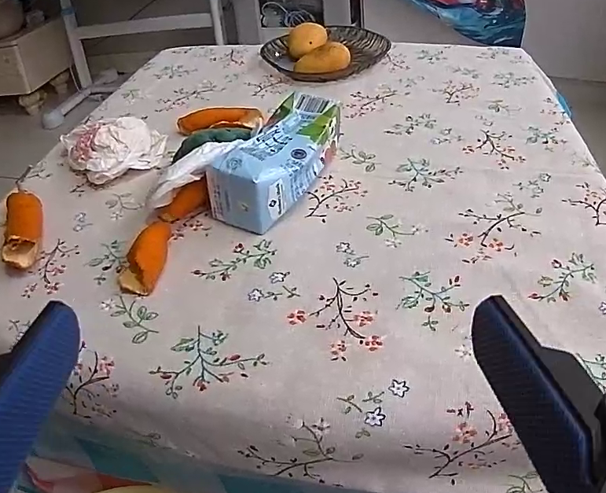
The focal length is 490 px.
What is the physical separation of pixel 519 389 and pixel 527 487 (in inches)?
6.73

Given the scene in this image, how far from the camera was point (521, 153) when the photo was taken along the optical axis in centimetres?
36.3

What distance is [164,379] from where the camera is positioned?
0.760 feet

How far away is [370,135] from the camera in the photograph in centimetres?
40.7

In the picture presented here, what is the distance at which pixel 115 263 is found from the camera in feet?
0.985

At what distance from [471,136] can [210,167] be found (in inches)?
8.96

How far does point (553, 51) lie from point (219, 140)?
1.280 meters

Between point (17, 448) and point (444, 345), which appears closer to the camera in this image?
point (17, 448)

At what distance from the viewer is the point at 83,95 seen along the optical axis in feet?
5.215

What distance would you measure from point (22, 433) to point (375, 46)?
21.28 inches

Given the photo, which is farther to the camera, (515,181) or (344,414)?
(515,181)

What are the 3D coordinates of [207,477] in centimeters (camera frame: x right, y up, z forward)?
(-6.0, -15.7, 29.3)

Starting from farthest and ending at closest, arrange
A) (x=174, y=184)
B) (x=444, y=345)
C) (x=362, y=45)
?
1. (x=362, y=45)
2. (x=174, y=184)
3. (x=444, y=345)

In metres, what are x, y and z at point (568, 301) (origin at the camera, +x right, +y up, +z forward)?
(0.149, -0.036, 0.243)

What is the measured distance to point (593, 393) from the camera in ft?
0.244

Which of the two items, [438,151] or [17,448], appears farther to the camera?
[438,151]

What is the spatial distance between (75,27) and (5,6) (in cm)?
28.7

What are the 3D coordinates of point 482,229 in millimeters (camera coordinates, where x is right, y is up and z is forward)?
(116, 9, 300)

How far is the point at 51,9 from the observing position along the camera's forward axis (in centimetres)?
151.2

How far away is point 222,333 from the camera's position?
0.254 m

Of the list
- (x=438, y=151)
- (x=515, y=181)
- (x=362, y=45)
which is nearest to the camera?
(x=515, y=181)

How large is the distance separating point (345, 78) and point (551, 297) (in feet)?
1.144

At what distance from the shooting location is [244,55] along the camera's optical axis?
573mm
